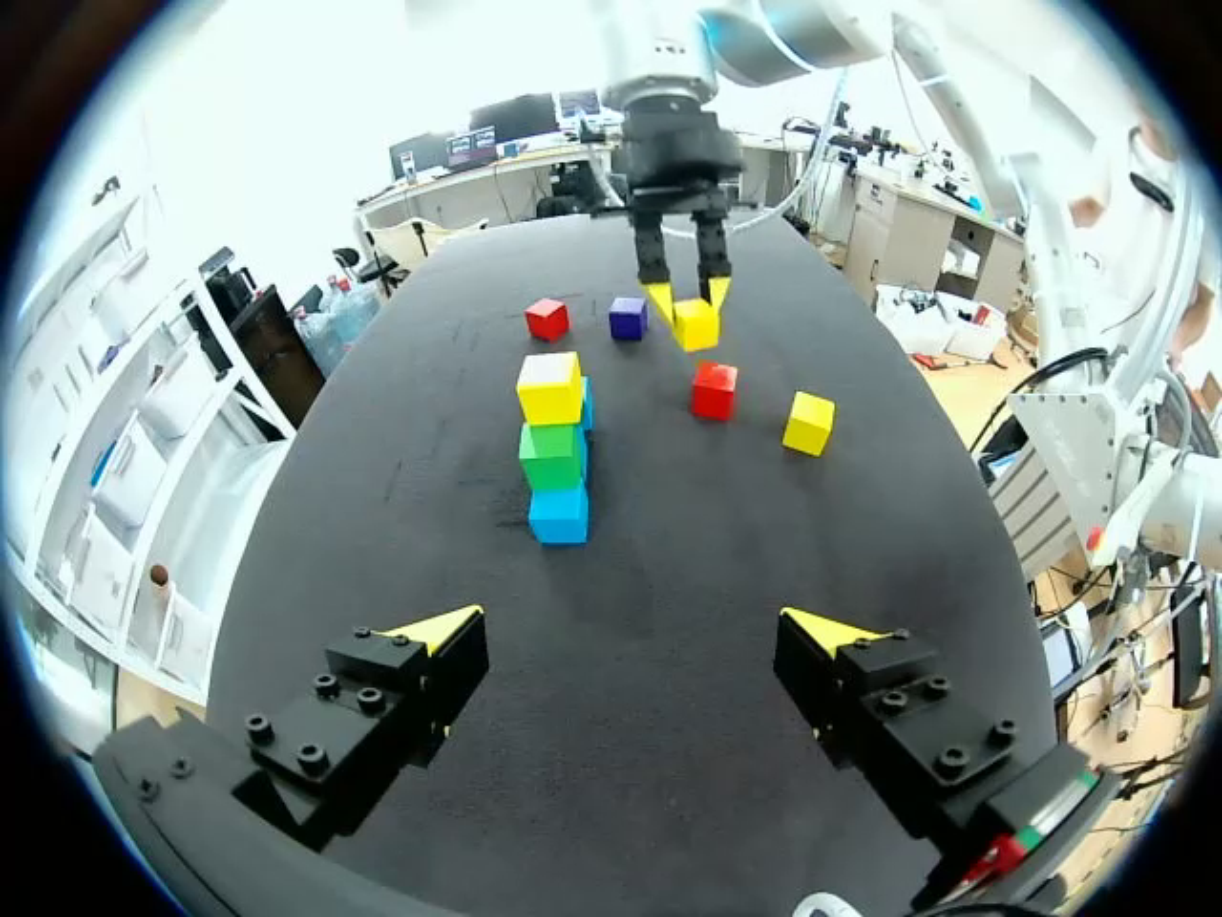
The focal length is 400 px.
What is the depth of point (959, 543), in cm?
22.1
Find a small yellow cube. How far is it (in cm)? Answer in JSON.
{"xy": [697, 323], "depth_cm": 30.2}
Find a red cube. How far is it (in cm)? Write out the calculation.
Pixel: (715, 377)
Edges: (710, 417), (717, 364)
Size in the image = √((717 − 710)² + (417 − 364)²) = 53 px
Physical size ≈ 4.2 cm
Depth = focal length × physical size ÷ size in the image = 400 × 4.2 ÷ 53 = 31.7 cm
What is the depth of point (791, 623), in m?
0.101
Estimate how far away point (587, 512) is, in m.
0.251
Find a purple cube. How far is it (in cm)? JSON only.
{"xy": [631, 316], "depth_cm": 35.9}
